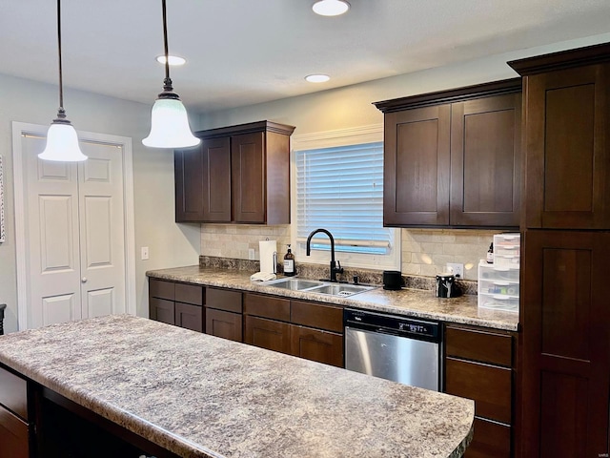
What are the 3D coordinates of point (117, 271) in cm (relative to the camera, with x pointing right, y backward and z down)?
(-168, -400, 38)

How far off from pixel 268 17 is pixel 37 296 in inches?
108

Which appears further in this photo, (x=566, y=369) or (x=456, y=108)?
(x=456, y=108)

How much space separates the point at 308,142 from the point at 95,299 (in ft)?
7.44

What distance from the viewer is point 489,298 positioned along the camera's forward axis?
260cm

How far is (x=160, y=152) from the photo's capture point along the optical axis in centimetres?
428

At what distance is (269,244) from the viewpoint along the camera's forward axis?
12.9 feet

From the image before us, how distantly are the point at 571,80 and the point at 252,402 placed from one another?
201 cm

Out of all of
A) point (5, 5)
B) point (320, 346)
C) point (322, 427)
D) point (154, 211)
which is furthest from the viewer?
point (154, 211)

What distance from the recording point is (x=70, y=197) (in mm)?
3615

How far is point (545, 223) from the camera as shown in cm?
218

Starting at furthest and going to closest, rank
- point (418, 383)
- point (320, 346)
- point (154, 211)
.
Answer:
point (154, 211) > point (320, 346) > point (418, 383)

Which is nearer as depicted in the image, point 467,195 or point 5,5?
point 5,5

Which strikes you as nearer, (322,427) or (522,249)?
(322,427)

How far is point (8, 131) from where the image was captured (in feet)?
10.6

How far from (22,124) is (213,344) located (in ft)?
8.31

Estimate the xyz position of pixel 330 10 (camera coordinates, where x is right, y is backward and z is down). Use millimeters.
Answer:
(122, -2160, -1054)

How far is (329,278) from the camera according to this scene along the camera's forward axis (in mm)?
3693

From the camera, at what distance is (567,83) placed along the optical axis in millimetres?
2107

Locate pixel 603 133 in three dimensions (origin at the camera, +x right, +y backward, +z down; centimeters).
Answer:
(136, -203, -43)

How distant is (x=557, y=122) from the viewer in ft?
7.00

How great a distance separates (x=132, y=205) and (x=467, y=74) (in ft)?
9.75

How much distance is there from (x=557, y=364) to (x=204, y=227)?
11.4ft
